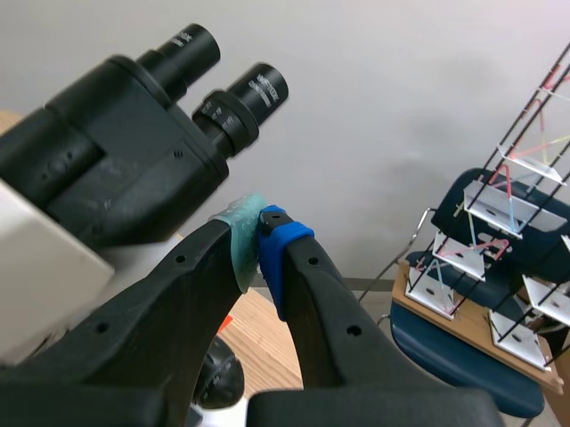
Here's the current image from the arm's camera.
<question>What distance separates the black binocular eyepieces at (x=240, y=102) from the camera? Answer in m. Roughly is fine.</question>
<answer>It's roughly 0.18 m from the lens.</answer>
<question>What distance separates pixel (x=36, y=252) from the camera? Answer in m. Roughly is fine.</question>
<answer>It's roughly 0.12 m from the lens.</answer>
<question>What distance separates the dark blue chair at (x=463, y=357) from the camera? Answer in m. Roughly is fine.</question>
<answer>It's roughly 0.97 m from the lens.</answer>
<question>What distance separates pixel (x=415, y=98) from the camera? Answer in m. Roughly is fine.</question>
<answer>It's roughly 1.08 m from the lens.</answer>
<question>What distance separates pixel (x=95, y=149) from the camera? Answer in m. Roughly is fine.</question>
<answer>It's roughly 0.15 m from the lens.</answer>
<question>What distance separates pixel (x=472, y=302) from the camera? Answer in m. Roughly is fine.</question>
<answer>It's roughly 1.14 m from the lens.</answer>
